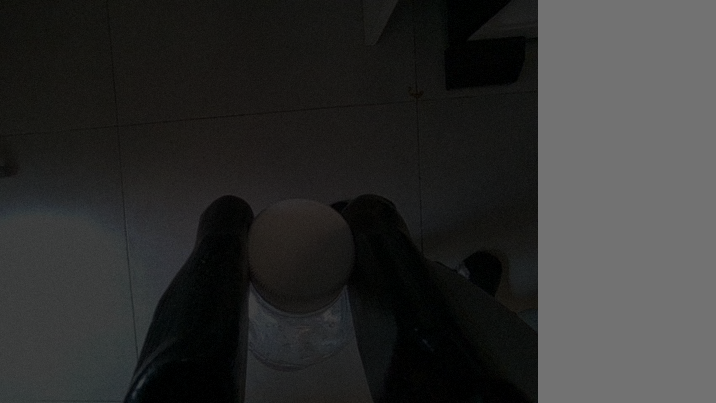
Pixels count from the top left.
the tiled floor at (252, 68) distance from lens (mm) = 645
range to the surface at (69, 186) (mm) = 709
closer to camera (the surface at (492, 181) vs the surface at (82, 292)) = surface at (492, 181)
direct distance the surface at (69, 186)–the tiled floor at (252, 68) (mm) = 447
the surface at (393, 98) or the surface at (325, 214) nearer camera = surface at (325, 214)
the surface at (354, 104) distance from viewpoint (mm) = 631
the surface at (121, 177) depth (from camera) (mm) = 694
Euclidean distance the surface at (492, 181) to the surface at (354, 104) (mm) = 286
